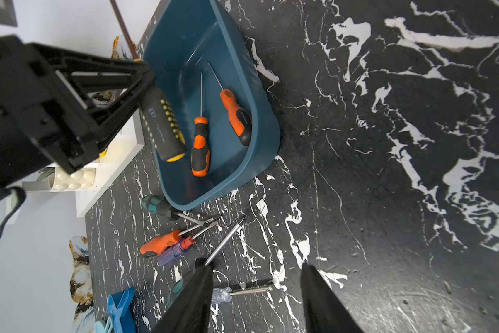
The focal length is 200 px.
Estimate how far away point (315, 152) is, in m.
0.202
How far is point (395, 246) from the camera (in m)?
0.159
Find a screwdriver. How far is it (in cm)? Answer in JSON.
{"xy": [199, 151], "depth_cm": 27.6}
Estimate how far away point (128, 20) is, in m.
0.451
